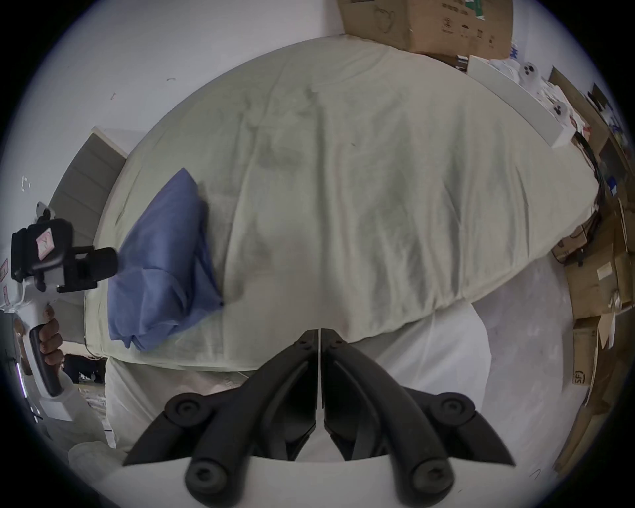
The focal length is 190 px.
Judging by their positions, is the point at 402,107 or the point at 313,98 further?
the point at 313,98

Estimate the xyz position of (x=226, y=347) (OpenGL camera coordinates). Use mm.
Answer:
(-86, -88, -151)

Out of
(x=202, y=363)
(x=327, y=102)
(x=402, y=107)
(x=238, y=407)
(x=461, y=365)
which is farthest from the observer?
(x=327, y=102)

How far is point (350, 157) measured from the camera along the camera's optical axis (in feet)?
0.587

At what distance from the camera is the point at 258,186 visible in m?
0.196

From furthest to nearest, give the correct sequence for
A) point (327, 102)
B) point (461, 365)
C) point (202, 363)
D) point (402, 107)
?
point (327, 102)
point (402, 107)
point (202, 363)
point (461, 365)

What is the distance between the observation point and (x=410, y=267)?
13.5 centimetres

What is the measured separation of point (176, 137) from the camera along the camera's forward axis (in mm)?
355

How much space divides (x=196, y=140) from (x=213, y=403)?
1.459ft

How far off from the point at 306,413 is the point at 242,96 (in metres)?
0.540

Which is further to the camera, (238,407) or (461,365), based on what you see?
(461,365)

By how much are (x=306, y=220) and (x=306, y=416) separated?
0.148 m

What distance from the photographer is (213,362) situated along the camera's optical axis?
0.490ft

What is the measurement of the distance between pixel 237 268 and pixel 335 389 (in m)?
0.139

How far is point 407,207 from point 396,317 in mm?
93

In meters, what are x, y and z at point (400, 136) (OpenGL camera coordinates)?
(0.096, 0.136, -0.176)

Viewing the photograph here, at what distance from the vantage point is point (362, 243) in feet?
0.489

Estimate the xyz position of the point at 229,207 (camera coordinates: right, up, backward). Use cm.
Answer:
(-10.2, 5.4, -19.8)

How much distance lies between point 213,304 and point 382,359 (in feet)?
0.523

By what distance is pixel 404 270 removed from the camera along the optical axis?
136mm

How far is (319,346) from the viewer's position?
0.089 meters

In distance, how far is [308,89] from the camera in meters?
0.253
